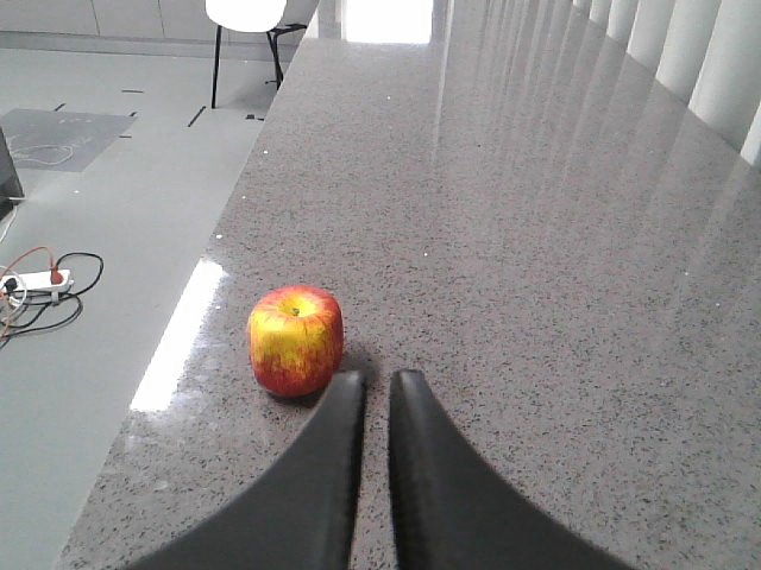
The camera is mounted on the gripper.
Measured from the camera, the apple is 38.9 centimeters away.
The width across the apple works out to 6.3 centimeters.
